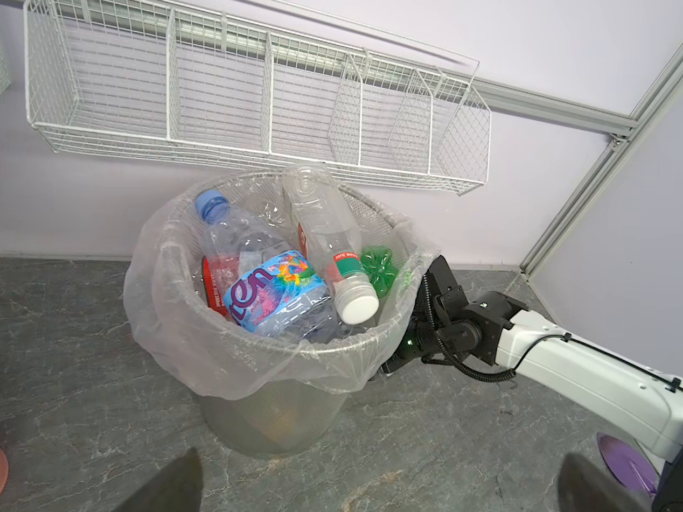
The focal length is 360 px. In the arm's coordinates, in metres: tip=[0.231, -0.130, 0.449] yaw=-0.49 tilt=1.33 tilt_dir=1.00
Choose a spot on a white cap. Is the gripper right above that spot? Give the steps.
White cap: at (355, 292)
Spot straight below the gripper: below the picture
Gap right in the picture: about 0.030 m
Gap up in the picture: about 0.207 m
Picture right, in the arm's axes = (cos(yaw), sin(yaw)) = (cos(-0.49), sin(-0.49)) = (0.882, -0.471)
Picture up, in the arm's axes = (-sin(yaw), cos(yaw)) = (0.471, 0.882)
Move = gap right * picture right + gap up * picture up = 0.030 * (0.882, -0.471) + 0.207 * (0.471, 0.882) = (0.124, 0.168) m
Goal = tip + move = (0.231, -0.130) + (0.124, 0.168) = (0.355, 0.038) m
Length of the move = sqrt(0.124^2 + 0.168^2) = 0.209 m
Lined up (within 0.02 m)? 0.209 >= 0.02, so no
